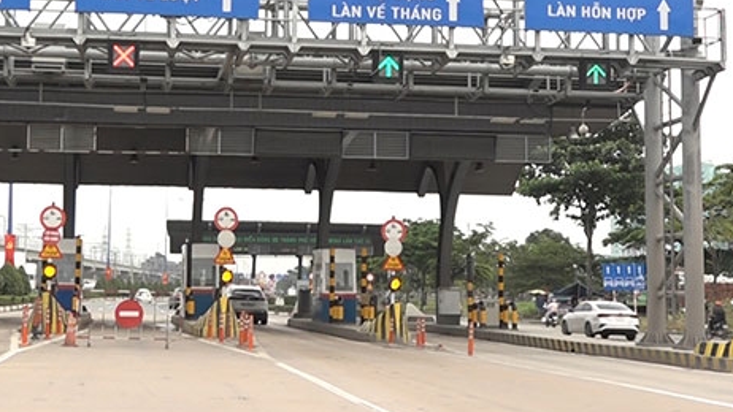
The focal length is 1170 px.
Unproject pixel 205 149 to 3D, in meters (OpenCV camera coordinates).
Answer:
(-5.58, -1.95, 40.20)

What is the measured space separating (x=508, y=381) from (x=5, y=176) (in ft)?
118

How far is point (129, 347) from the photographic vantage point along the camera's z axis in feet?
81.5

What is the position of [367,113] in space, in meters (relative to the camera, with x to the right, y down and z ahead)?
(0.02, -3.12, 39.20)

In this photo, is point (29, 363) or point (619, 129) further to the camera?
point (619, 129)

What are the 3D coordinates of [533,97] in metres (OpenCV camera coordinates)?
(4.72, -3.08, 33.28)

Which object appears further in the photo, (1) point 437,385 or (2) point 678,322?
(2) point 678,322

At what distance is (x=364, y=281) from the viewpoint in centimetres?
3982

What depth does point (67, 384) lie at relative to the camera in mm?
14926

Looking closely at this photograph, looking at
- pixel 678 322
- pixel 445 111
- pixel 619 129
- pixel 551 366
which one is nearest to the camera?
pixel 551 366

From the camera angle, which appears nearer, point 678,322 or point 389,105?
point 389,105

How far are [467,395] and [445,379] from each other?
2942 mm

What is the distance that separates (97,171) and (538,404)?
126ft

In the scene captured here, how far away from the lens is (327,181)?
1880 inches

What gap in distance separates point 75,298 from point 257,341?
7.93 meters

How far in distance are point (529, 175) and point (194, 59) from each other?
1242 inches

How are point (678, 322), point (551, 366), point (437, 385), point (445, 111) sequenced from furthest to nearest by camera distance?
point (678, 322) > point (445, 111) > point (551, 366) > point (437, 385)

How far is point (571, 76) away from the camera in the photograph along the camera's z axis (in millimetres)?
30509

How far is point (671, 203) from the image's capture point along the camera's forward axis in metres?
26.9

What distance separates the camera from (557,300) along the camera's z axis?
65444 mm

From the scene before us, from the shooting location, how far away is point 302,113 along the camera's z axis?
37898mm

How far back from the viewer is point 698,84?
2693 cm

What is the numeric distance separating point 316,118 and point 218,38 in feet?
46.6
